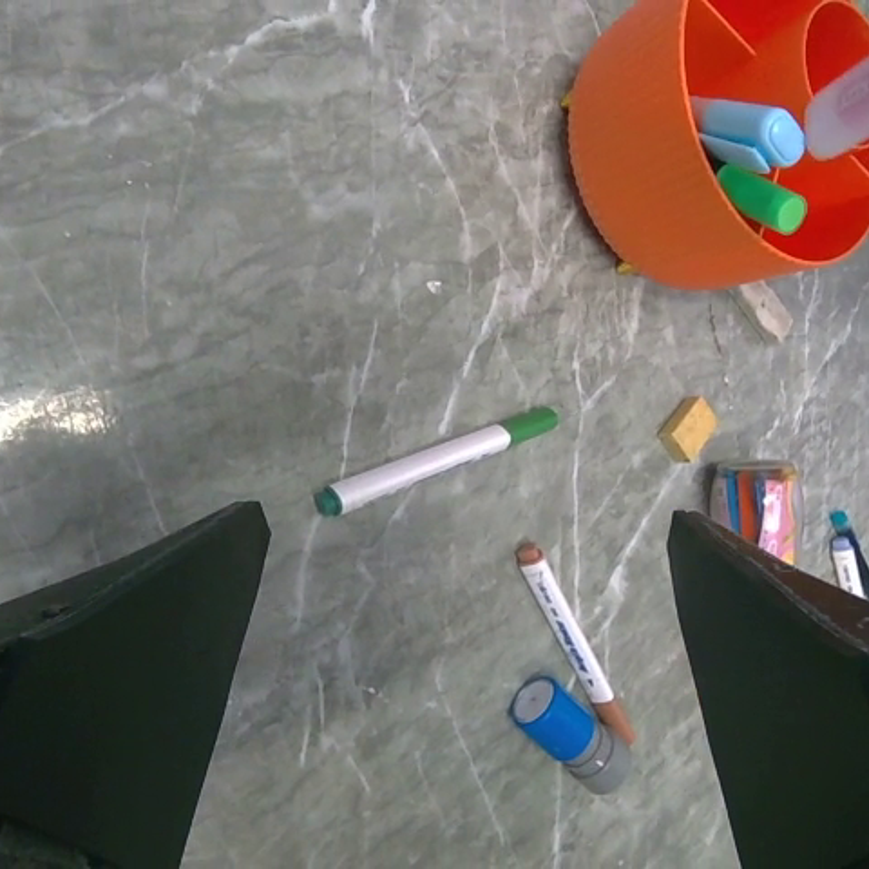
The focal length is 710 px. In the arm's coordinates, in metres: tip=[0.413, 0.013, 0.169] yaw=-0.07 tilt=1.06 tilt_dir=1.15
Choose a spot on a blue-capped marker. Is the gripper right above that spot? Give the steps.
Blue-capped marker: at (755, 136)
Spot straight below the gripper: (276, 507)
Offset right in the picture: about 0.132 m
Offset up in the picture: about 0.136 m
Picture right, in the arm's axes = (cos(yaw), sin(yaw)) = (cos(-0.07), sin(-0.07)) = (0.998, -0.070)
Picture up, in the arm's axes = (-sin(yaw), cos(yaw)) = (0.070, 0.998)
Move = offset right * picture right + offset up * picture up = 0.132 * (0.998, -0.070) + 0.136 * (0.070, 0.998) = (0.141, 0.126) m
Target = tip + move = (0.413, 0.013) + (0.141, 0.126) = (0.554, 0.139) m
Length of the move = sqrt(0.141^2 + 0.126^2) = 0.189 m
Lined up (within 0.02 m)? 0.189 >= 0.02, so no
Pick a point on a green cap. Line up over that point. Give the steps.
Green cap: at (763, 200)
Spot straight below the gripper: (276, 507)
Offset right in the picture: about 0.157 m
Offset up in the picture: about 0.124 m
Picture right, in the arm's axes = (cos(yaw), sin(yaw)) = (cos(-0.07), sin(-0.07)) = (0.998, -0.070)
Picture up, in the arm's axes = (-sin(yaw), cos(yaw)) = (0.070, 0.998)
Move = offset right * picture right + offset up * picture up = 0.157 * (0.998, -0.070) + 0.124 * (0.070, 0.998) = (0.165, 0.113) m
Target = tip + move = (0.413, 0.013) + (0.165, 0.113) = (0.578, 0.126) m
Length of the move = sqrt(0.165^2 + 0.113^2) = 0.200 m
Lined up to begin with (within 0.02 m)? 0.200 >= 0.02, so no
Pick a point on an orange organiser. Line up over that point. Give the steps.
Orange organiser: at (654, 200)
Spot straight below the gripper: (276, 507)
Offset right in the picture: about 0.141 m
Offset up in the picture: about 0.136 m
Picture right, in the arm's axes = (cos(yaw), sin(yaw)) = (cos(-0.07), sin(-0.07)) = (0.998, -0.070)
Picture up, in the arm's axes = (-sin(yaw), cos(yaw)) = (0.070, 0.998)
Move = offset right * picture right + offset up * picture up = 0.141 * (0.998, -0.070) + 0.136 * (0.070, 0.998) = (0.150, 0.126) m
Target = tip + move = (0.413, 0.013) + (0.150, 0.126) = (0.563, 0.139) m
Length of the move = sqrt(0.150^2 + 0.126^2) = 0.196 m
Lined up to begin with (within 0.02 m)? 0.196 >= 0.02, so no
